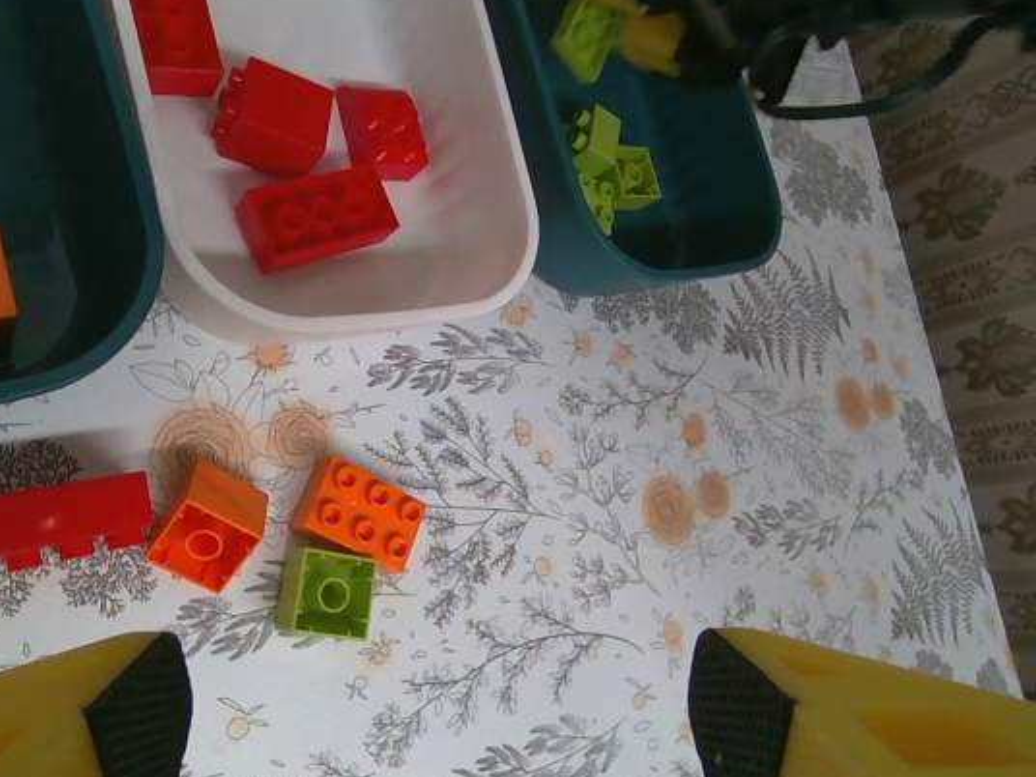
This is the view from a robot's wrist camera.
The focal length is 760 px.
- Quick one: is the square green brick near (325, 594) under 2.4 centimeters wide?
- no
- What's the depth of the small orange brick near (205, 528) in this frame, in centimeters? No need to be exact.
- around 27 centimeters
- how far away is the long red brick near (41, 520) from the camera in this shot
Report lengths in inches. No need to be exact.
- around 9 inches
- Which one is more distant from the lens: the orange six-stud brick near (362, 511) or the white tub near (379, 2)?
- the white tub
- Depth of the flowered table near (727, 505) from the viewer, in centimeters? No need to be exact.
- around 45 centimeters
